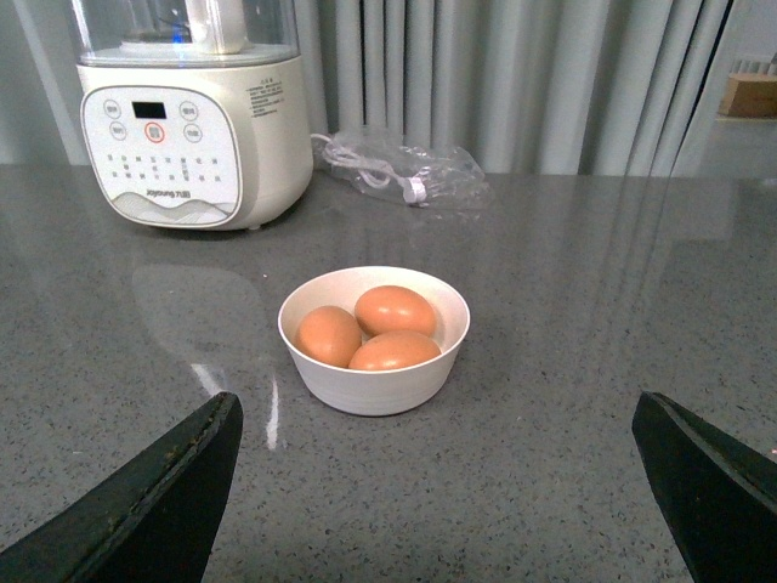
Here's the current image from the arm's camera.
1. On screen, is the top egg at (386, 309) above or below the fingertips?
Above
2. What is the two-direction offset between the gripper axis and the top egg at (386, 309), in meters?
Left by 0.011 meters and down by 0.099 meters
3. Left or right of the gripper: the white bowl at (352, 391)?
Left
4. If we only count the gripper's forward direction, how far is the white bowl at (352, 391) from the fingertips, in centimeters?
Approx. 12.9 centimeters
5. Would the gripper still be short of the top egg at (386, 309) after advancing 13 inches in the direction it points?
No
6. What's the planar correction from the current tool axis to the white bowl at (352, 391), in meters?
Left by 0.029 meters and down by 0.109 meters
